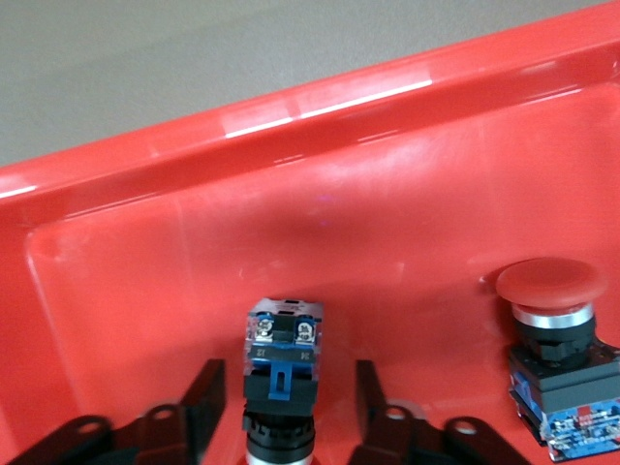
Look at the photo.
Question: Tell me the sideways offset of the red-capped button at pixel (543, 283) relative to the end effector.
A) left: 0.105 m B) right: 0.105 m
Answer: B

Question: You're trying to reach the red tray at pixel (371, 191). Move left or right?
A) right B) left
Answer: A

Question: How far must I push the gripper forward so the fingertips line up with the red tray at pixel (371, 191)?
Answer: 0.007 m.

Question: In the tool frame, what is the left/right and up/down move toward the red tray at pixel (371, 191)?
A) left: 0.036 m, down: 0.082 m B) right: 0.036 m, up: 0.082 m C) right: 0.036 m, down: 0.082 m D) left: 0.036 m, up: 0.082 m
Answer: B

